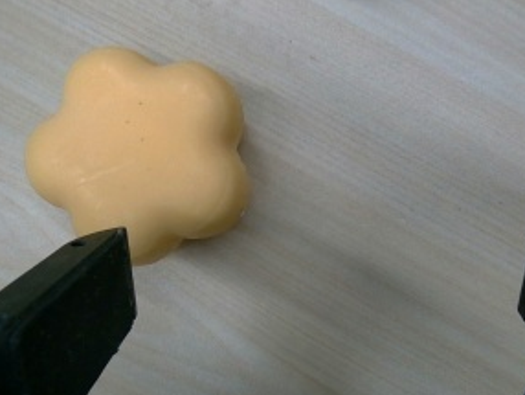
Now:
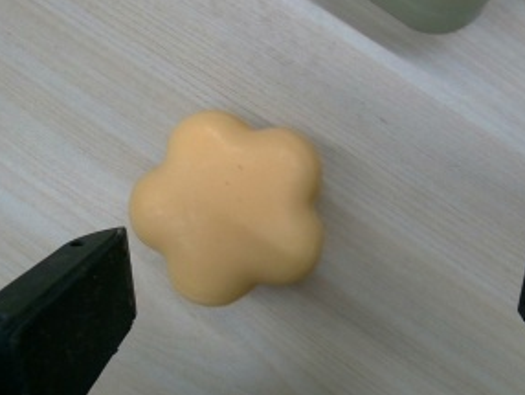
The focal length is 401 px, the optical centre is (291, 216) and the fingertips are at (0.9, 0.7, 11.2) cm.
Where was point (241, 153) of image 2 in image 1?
[141, 88]
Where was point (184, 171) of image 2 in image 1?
[79, 113]
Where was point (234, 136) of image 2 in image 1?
[133, 72]
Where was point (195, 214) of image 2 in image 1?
[94, 159]
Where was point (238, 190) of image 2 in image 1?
[140, 129]
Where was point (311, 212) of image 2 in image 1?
[228, 152]
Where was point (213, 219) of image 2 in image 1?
[114, 163]
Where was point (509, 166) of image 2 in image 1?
[453, 97]
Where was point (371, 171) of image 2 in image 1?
[303, 113]
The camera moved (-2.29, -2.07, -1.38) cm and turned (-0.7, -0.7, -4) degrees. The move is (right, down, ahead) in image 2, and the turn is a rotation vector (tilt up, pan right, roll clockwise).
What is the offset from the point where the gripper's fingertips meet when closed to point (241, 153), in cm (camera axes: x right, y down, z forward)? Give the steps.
In image 1: (141, 88)
Lens distortion: small
With the camera's turn undone = (141, 88) rotated by (0.7, 0.7, 4) degrees = (155, 73)
Disparity in x = 155 - 241 = -86 px
Pixels from centre = 155 - 291 = -136 px
Depth = (focal length * move right - pixels from centre * move ahead) / disparity = (401 * (-2.29) - (-136) * (-1.38)) / (-86) = (-918.29 - 187.68) / (-86) = -1105.97 / (-86) = 12.9 cm
Right of the camera = (x - centre x) * depth / focal length = (241 - 291) * 12.9 / 401 = -1.6 cm
Down from the camera = (y - centre y) * depth / focal length = (153 - 216) * 12.9 / 401 = -2.0 cm
From the fingertips = (right, down, depth) - fingertips = (-1.6, -2.0, 12.9) - (0.9, 0.7, 11.2) = (-2.5, -2.7, 1.7) cm
Between the fingers? no
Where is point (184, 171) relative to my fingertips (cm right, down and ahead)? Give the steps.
In image 1: (79, 113)
Lens distortion: small
With the camera's turn undone = (79, 113) rotated by (0.7, 0.7, 4) degrees = (92, 94)
Disparity in x = 92 - 184 = -92 px
Pixels from centre = 92 - 291 = -199 px
Depth = (focal length * move right - pixels from centre * move ahead) / disparity = (401 * (-2.29) - (-199) * (-1.38)) / (-92) = (-918.29 - 274.62) / (-92) = -1192.91 / (-92) = 13.0 cm
Right of the camera = (x - centre x) * depth / focal length = (184 - 291) * 13.0 / 401 = -3.5 cm
Down from the camera = (y - centre y) * depth / focal length = (171 - 216) * 13.0 / 401 = -1.5 cm
From the fingertips = (right, down, depth) - fingertips = (-3.5, -1.5, 13.0) - (0.9, 0.7, 11.2) = (-4.4, -2.2, 1.8) cm
Between the fingers? no
